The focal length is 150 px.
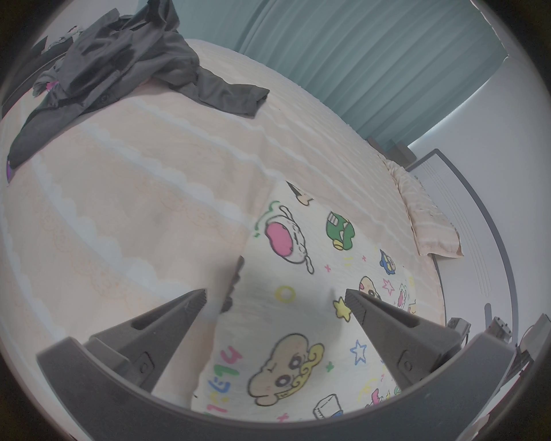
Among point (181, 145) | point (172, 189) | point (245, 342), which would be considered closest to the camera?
point (245, 342)

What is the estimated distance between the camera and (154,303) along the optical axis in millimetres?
71

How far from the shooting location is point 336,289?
11.2cm

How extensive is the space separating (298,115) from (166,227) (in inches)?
16.70

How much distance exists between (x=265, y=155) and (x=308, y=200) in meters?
0.092

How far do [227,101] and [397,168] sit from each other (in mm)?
1014

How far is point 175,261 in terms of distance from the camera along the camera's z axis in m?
0.090

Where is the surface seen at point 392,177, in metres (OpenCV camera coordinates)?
(0.693, -0.255, 0.719)

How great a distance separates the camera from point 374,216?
29.8 cm

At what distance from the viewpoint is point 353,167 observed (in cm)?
37.6

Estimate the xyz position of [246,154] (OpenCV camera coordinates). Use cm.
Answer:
(-3.6, -8.1, 17.3)

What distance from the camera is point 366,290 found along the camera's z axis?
0.132 metres

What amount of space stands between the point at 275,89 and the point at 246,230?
0.551m

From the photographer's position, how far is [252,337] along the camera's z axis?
6.1 centimetres

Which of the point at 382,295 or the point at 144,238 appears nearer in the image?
the point at 144,238

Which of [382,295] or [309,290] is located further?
[382,295]

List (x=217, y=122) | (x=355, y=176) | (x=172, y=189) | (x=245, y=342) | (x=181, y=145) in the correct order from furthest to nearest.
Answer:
(x=355, y=176) → (x=217, y=122) → (x=181, y=145) → (x=172, y=189) → (x=245, y=342)

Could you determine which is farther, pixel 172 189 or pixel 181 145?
pixel 181 145

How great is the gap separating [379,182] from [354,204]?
14.12 inches

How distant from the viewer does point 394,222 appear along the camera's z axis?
0.382 m

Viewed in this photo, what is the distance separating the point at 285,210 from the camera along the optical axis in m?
0.125

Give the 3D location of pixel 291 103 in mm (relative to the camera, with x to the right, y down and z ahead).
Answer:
(52, -372, 397)

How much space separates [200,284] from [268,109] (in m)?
0.344
